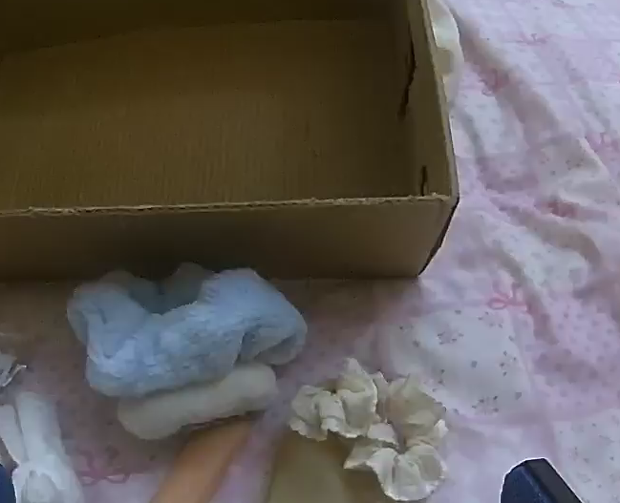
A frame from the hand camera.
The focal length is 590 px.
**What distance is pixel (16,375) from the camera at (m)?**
About 0.258 m from the camera.

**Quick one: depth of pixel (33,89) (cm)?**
35.9 cm, roughly.

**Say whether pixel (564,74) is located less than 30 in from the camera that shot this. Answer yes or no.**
Yes.

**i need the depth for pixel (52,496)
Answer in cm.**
Roughly 18.8 cm from the viewpoint.

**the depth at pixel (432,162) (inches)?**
Approximately 9.7 in.

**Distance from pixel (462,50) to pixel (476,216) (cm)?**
Somewhere around 17.8 cm.

